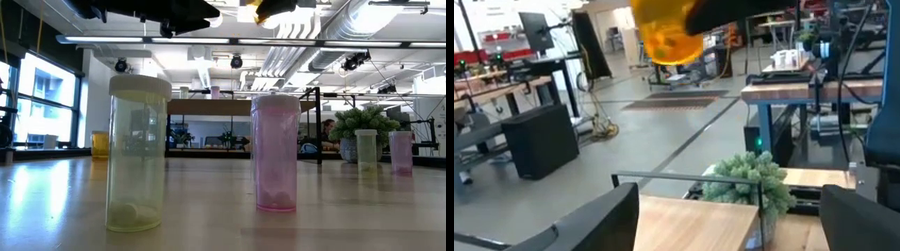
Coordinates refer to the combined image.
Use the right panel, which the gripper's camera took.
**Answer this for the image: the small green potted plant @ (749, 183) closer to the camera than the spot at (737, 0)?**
No.

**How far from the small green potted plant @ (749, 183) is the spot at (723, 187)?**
~0.04 m.

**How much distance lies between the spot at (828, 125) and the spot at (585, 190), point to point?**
~2.01 m.

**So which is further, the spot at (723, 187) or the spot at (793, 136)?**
The spot at (793, 136).

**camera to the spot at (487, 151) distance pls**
~3.54 m.

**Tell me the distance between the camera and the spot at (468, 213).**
~2.87 m.

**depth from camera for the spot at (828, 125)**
~2.59 m.

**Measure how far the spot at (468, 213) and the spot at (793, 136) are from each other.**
~2.63 m.

